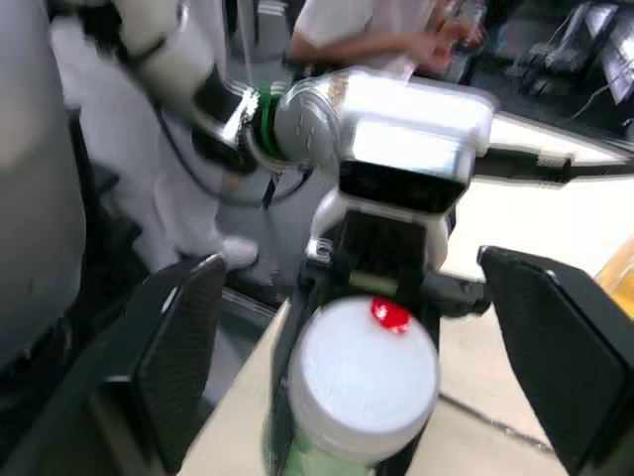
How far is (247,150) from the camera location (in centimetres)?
33.0

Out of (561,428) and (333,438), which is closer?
(561,428)

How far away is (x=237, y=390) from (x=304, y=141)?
18.6 cm

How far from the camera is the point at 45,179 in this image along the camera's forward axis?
0.252 meters

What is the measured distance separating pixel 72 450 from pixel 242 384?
24.5 cm

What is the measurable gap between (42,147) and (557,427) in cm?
29.1

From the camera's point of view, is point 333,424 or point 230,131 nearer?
point 333,424

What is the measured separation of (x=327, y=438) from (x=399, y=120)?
93mm

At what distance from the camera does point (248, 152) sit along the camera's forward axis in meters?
0.332

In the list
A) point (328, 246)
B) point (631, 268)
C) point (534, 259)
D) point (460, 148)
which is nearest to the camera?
point (534, 259)

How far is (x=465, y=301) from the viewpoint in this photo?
14.2cm

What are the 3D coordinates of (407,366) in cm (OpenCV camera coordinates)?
(2.3, 3.4, 9.9)

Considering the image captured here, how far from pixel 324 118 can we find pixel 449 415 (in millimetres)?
227

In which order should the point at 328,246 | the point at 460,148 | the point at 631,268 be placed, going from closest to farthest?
the point at 460,148 → the point at 328,246 → the point at 631,268

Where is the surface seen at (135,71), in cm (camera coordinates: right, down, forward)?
(-13.4, -12.0, 28.4)

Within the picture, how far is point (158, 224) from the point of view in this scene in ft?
3.200

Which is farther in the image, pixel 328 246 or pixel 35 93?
pixel 35 93

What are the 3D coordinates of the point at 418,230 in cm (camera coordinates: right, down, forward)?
(4.0, -0.2, 15.3)

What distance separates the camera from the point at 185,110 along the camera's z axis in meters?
0.317

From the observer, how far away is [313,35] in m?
0.944

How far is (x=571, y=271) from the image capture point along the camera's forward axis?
2.95 inches

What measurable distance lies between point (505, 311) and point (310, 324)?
0.169 ft

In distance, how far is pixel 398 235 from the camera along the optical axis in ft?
0.496
